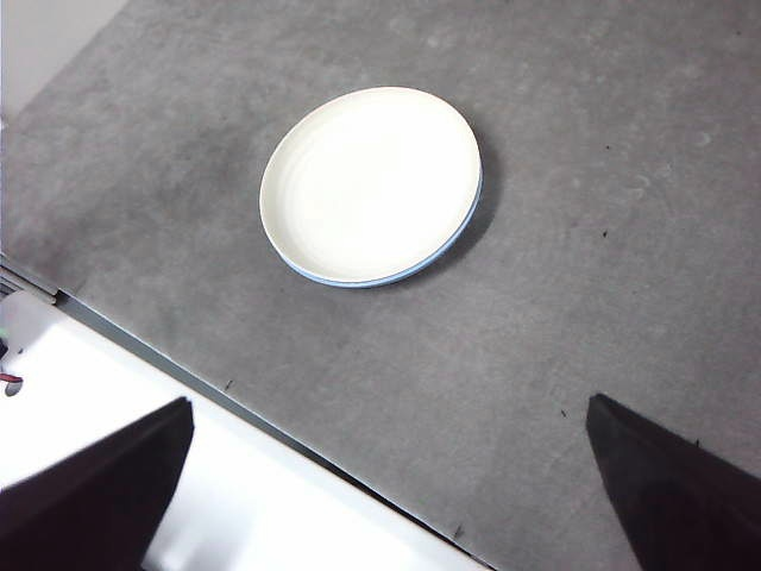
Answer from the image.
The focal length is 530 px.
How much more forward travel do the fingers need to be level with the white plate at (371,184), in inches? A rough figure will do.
16
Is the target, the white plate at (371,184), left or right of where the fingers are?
left
